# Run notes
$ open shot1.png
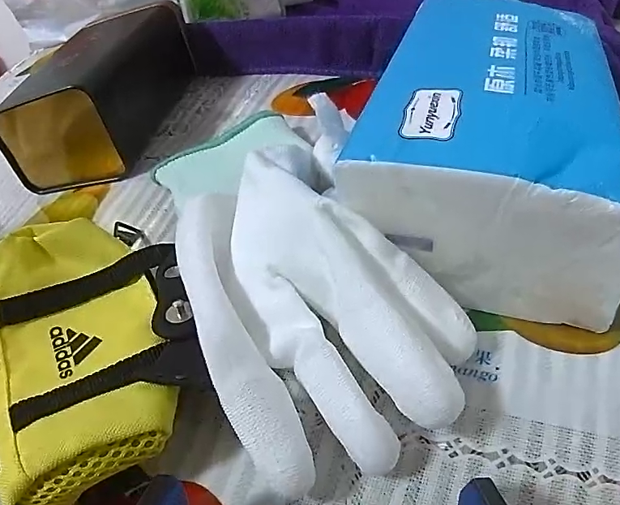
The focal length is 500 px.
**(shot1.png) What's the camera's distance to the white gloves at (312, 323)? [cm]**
13.4

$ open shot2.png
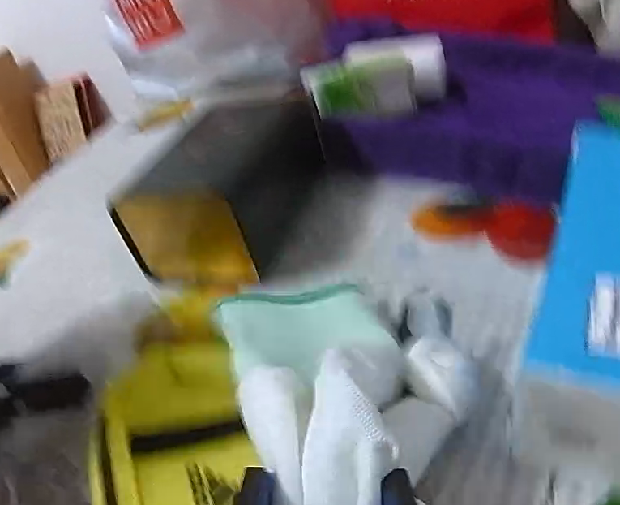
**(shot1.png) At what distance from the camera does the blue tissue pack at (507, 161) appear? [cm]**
12.4

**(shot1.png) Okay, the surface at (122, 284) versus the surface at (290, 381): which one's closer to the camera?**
surface at (290, 381)

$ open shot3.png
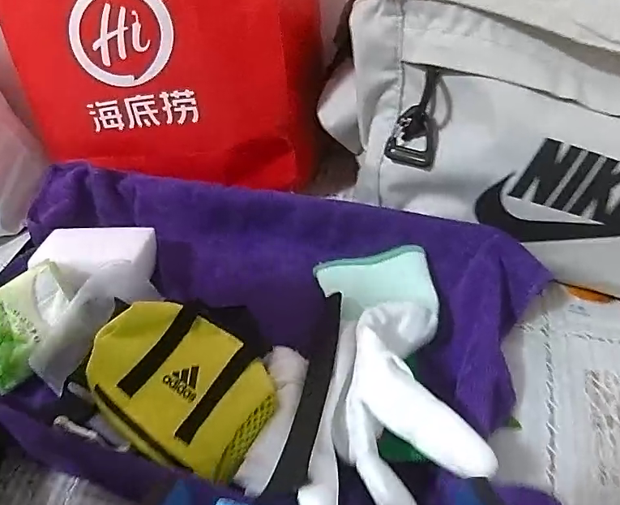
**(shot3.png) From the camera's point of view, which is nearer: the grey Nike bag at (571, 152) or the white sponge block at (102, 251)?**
grey Nike bag

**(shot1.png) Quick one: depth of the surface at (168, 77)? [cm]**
29.2

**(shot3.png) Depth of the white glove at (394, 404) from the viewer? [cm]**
19.9

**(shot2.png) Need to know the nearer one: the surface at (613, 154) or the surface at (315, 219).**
surface at (613, 154)

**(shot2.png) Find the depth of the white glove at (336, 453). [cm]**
11.2

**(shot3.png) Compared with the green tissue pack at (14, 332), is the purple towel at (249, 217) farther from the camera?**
Yep.

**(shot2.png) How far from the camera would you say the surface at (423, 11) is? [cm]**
44.9

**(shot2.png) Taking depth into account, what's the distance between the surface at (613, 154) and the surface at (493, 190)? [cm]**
8.9

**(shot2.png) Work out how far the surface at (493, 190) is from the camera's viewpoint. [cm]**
27.5

